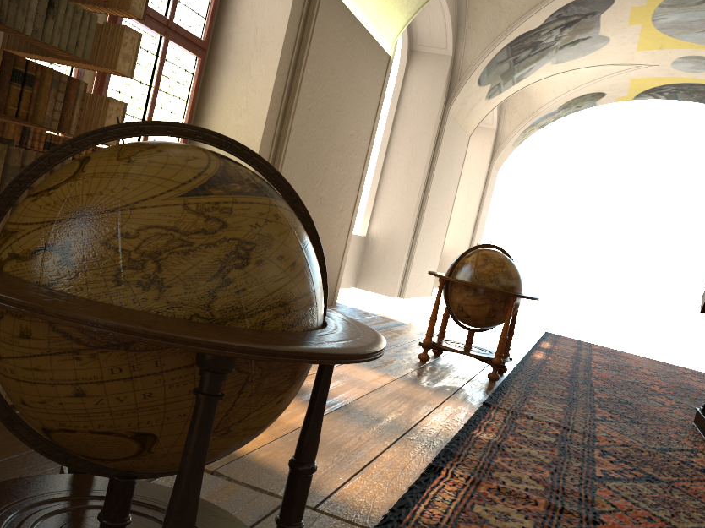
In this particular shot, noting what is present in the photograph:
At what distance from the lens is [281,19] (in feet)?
27.5

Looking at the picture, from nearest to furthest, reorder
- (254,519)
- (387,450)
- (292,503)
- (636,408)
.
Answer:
1. (292,503)
2. (254,519)
3. (387,450)
4. (636,408)

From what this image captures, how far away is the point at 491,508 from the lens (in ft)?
12.6

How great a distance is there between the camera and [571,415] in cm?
702

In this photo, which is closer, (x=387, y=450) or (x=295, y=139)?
(x=387, y=450)

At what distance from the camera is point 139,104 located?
7.65 metres

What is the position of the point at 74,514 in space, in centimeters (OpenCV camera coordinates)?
(-84, 76, 225)

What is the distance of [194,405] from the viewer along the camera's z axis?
1.74 metres

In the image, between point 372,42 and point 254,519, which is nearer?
point 254,519

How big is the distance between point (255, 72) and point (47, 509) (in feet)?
22.5

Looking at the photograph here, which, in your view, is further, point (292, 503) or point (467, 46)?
point (467, 46)

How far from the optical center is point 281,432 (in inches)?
173

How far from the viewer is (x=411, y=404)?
5.98m

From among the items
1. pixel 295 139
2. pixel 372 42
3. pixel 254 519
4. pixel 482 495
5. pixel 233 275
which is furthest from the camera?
pixel 372 42

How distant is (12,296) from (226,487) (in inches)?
83.3

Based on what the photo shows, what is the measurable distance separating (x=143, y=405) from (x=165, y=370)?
10 centimetres

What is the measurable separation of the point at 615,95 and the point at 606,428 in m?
18.8

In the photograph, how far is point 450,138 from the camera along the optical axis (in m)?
17.1

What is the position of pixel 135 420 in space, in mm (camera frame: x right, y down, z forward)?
(-501, 361, 1726)

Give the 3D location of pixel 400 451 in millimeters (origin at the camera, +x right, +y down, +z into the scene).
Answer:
(292, 1149, 4576)

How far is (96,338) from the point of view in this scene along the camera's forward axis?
1657mm

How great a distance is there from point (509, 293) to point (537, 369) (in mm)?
2215

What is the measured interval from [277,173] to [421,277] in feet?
51.2
